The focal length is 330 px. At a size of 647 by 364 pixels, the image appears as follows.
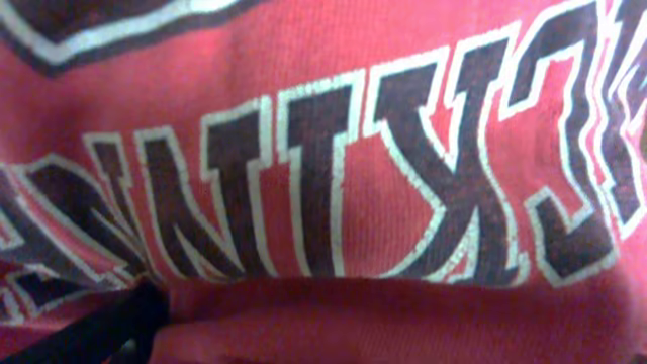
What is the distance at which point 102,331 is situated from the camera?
0.07 metres
